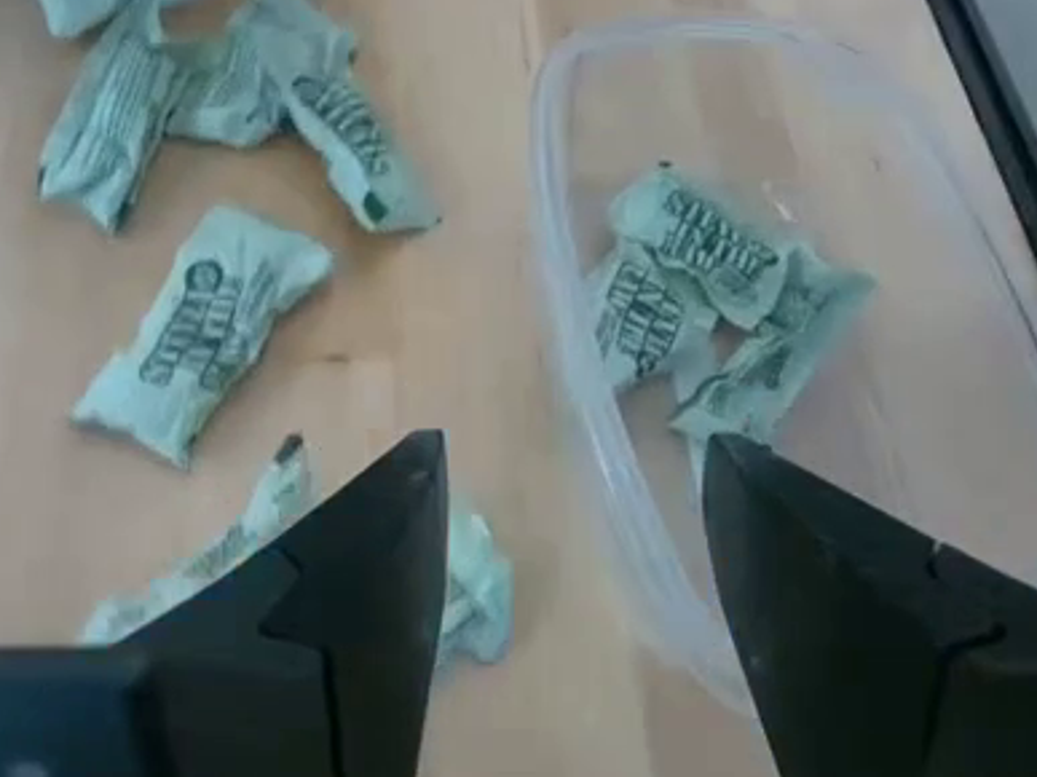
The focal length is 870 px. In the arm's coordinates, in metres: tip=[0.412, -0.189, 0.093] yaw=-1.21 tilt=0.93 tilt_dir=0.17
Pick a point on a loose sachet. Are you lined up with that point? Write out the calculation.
Loose sachet: pixel (472, 585)
Where the gripper would land if lowered straight down: (464, 603)
Error right in the picture ≈ 0.001 m
Error up in the picture ≈ 0.004 m
Picture right, in the arm's axes = (cos(yaw), sin(yaw)) = (cos(-1.21), sin(-1.21)) = (0.353, -0.936)
Picture up, in the arm's axes = (-sin(yaw), cos(yaw)) = (0.936, 0.353)
Move = error right × picture right + error up × picture up = 0.001 × (0.353, -0.936) + 0.004 × (0.936, 0.353) = (0.004, 0.000) m
Target = tip + move = (0.412, -0.189) + (0.004, 0.000) = (0.416, -0.189) m
Distance to move = √(0.004² + 0.000²) = 0.004 m
Lined up (within 0.02 m)? 0.004 < 0.02, so yes
